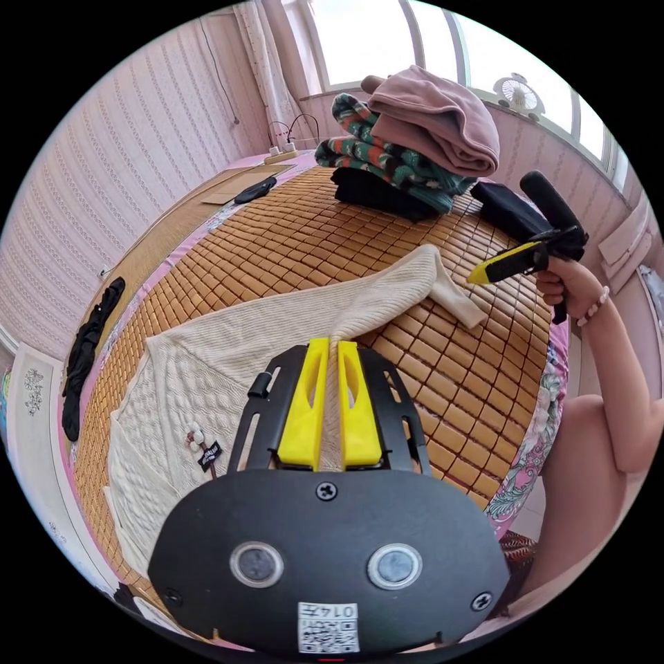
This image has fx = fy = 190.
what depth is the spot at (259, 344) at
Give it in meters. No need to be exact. 0.25 meters.
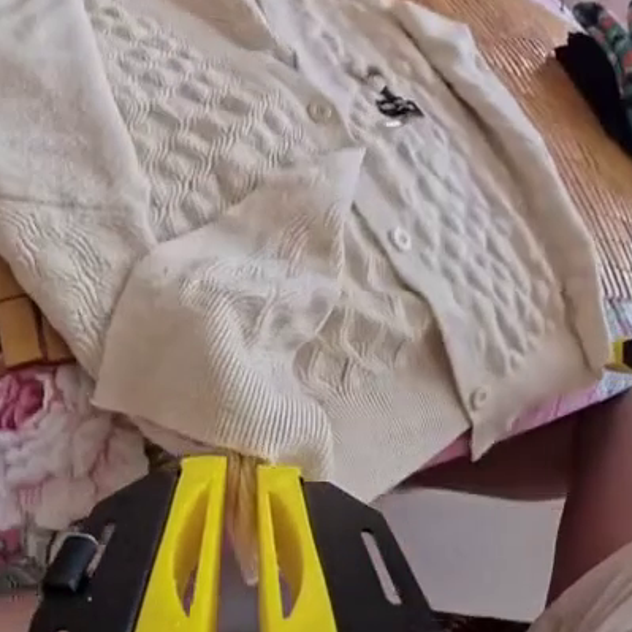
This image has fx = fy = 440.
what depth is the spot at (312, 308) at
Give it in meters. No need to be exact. 0.27 meters.
